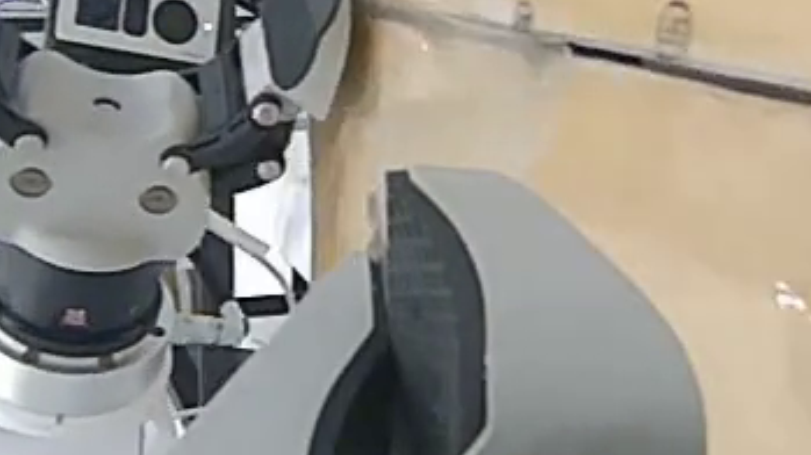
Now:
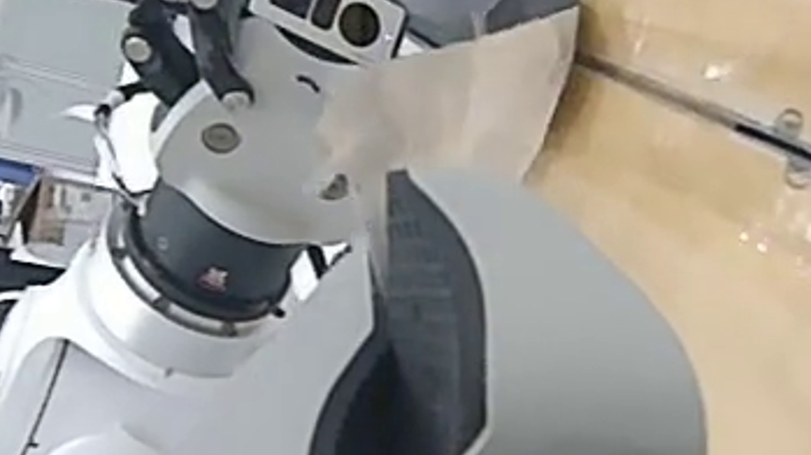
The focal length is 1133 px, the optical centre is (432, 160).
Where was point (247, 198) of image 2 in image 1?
[77, 233]
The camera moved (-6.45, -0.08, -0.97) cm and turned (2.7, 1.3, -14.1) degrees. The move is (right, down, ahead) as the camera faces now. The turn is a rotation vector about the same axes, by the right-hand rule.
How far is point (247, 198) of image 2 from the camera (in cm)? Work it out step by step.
Match in image 1: (77, 233)
Lens distortion: small
With the camera's turn undone = (77, 233) rotated by (-2.7, -1.3, 14.1) degrees = (34, 194)
Parallax in x = 34 − 247 = -213 px
Pixels from centre = 34 − 432 = -398 px
Depth = (focal length × move right − pixels from centre × move ahead) / parallax = (1133 × (-6.45) − (-398) × (-0.97)) / (-213) = (-7307.85 − 386.06) / (-213) = -7693.91 / (-213) = 36.1 cm
